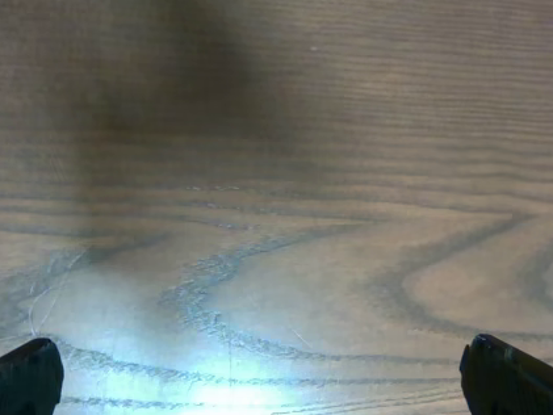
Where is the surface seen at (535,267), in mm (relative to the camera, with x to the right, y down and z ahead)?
(159, 37, 266)

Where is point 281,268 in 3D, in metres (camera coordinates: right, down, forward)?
(0.002, 0.033, 0.228)

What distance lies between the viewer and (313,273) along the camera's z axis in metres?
0.232

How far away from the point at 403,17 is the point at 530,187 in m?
0.129

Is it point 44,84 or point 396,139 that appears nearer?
point 44,84

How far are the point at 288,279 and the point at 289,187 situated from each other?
1.94 inches

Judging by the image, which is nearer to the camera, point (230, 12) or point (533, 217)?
point (230, 12)

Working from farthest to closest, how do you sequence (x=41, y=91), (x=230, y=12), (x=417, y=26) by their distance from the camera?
(x=417, y=26) → (x=230, y=12) → (x=41, y=91)

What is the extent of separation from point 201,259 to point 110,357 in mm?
65

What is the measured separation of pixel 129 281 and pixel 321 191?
0.363 ft

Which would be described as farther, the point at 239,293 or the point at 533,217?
the point at 533,217

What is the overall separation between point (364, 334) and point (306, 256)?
55 millimetres

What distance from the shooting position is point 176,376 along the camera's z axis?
0.702 feet

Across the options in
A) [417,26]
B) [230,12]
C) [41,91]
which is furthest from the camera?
[417,26]

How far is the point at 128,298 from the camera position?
8.26 inches

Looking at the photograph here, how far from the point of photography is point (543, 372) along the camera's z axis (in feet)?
0.251

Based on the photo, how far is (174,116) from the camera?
218 mm

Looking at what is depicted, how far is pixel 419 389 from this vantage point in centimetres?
24.5

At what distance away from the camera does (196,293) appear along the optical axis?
8.57 inches

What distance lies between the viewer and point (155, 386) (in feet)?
0.694

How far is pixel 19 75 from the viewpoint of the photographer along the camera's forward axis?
0.202 m

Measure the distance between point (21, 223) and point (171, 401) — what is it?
0.114 m

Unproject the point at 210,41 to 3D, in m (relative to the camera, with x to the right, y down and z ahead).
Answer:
(-0.035, -0.087, 0.223)
